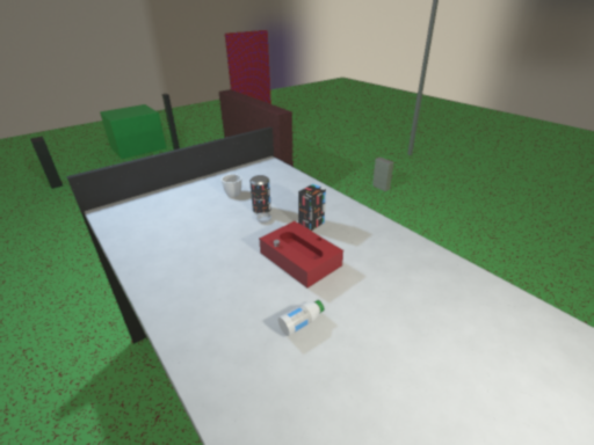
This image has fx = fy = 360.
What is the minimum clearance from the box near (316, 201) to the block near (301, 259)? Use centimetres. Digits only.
4.8
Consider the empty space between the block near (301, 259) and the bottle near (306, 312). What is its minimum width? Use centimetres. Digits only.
7.1
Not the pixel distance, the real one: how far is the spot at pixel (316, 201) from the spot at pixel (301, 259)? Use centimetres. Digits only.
23.3
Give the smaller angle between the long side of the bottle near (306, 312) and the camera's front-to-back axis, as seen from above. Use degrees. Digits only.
54
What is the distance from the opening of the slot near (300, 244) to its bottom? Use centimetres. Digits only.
2.4
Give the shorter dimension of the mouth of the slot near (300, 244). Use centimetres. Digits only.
4.7
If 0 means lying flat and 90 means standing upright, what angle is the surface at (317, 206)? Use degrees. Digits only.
90
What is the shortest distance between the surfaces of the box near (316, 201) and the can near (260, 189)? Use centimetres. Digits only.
13.0
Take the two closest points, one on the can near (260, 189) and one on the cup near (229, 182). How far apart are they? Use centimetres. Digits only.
9.9
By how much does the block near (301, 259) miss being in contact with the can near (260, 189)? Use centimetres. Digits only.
16.1
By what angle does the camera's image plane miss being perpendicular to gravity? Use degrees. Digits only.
57
